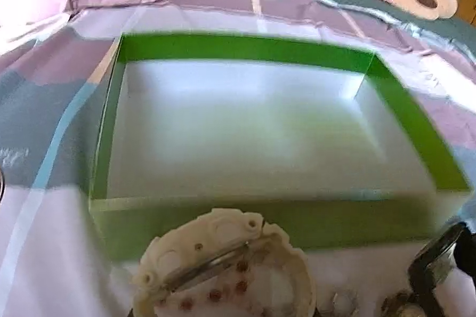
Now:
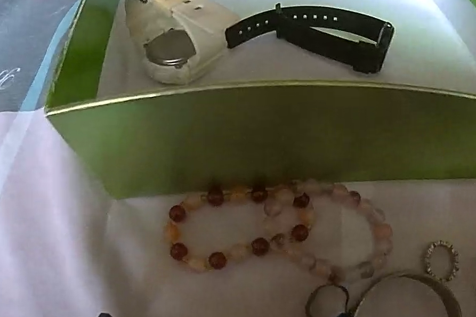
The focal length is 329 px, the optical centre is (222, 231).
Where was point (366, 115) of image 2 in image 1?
[280, 210]
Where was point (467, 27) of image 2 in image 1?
[380, 122]
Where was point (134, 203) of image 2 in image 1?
[128, 266]
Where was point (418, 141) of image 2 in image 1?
[320, 222]
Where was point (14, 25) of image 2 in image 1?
[20, 107]
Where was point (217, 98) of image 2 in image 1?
[192, 203]
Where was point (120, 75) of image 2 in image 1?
[116, 171]
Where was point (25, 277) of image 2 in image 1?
[43, 315]
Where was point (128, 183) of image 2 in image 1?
[126, 251]
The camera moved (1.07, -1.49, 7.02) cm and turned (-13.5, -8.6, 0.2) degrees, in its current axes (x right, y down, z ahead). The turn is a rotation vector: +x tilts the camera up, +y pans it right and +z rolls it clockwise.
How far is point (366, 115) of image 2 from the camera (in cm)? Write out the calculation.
Same point in image 1: (280, 210)
Lens distortion: too large to triangulate
Depth ≈ 9.9 cm
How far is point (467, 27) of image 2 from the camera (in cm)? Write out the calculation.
Same point in image 1: (380, 122)
Lens distortion: too large to triangulate
Depth ≈ 17.5 cm
